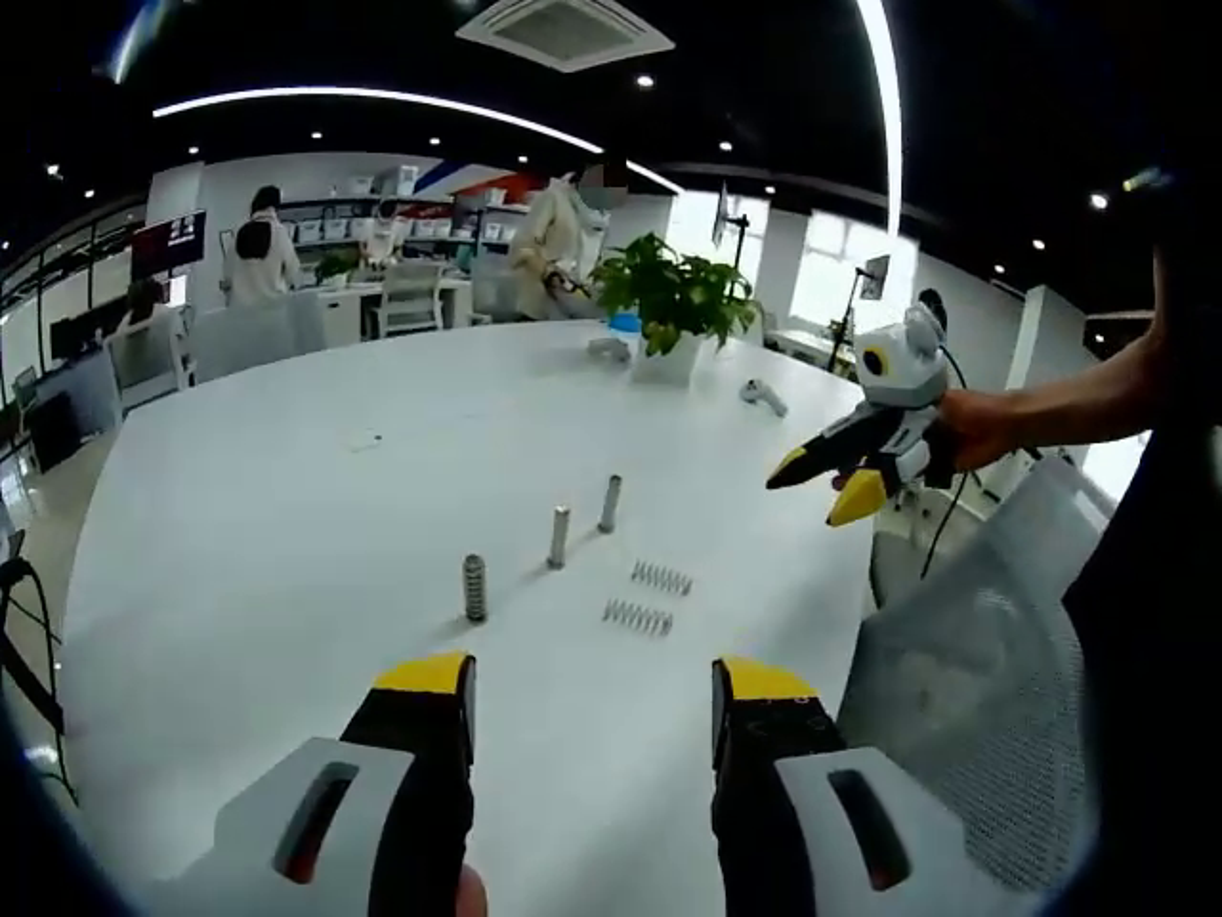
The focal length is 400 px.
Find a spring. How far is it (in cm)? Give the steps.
Pixel: (655, 621)
Edges: (606, 609), (671, 627)
Size in pixels = sqrt((671 - 606)**2 + (627 - 609)**2) = 67 px
Real size ~ 5.3 cm
Distance from the camera = focal length * real size / size in pixels = 400 * 5.3 / 67 = 31.6 cm
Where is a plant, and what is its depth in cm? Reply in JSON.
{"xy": [676, 291], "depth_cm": 78.3}
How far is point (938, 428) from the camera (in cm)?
23.3
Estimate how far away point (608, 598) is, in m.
0.315
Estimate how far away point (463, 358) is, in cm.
86.1
